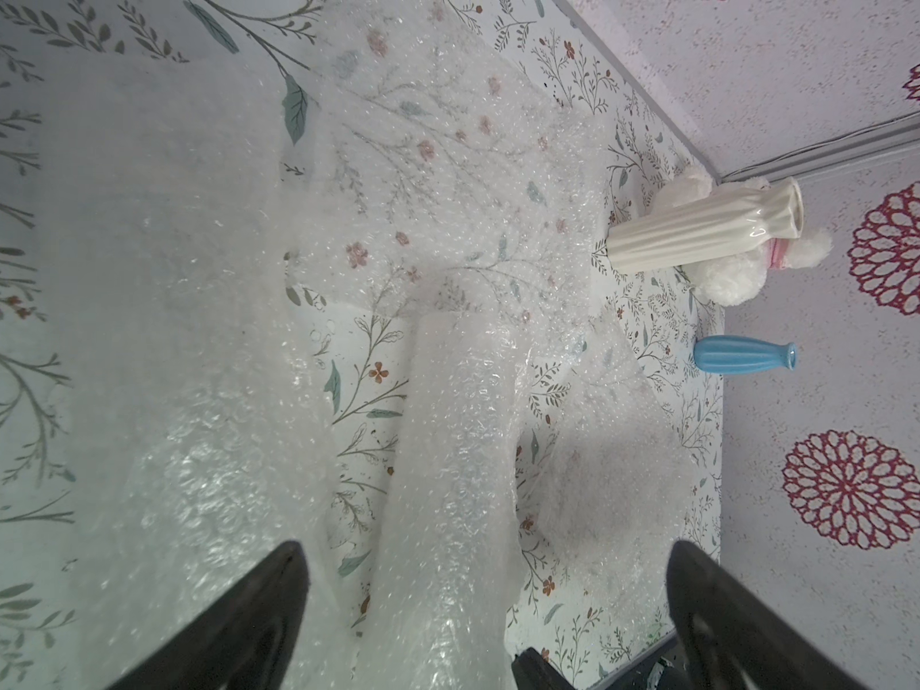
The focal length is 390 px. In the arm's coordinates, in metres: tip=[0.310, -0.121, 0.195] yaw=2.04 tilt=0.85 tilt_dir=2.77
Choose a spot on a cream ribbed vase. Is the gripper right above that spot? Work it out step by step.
Cream ribbed vase: pixel (702, 233)
Spot straight below the gripper: (297, 445)
Gap right in the picture ≈ 0.353 m
Gap up in the picture ≈ 0.172 m
Picture right, in the arm's axes = (cos(yaw), sin(yaw)) = (cos(2.04), sin(2.04)) = (-0.452, 0.892)
Picture up, in the arm's axes = (-sin(yaw), cos(yaw)) = (-0.892, -0.452)
Move = gap right * picture right + gap up * picture up = 0.353 * (-0.452, 0.892) + 0.172 * (-0.892, -0.452) = (-0.313, 0.237) m
Goal = tip + move = (0.310, -0.121) + (-0.313, 0.237) = (-0.003, 0.116) m
Length of the move = sqrt((-0.313)^2 + 0.237^2) = 0.393 m
Lined up (within 0.02 m)? 0.393 >= 0.02, so no
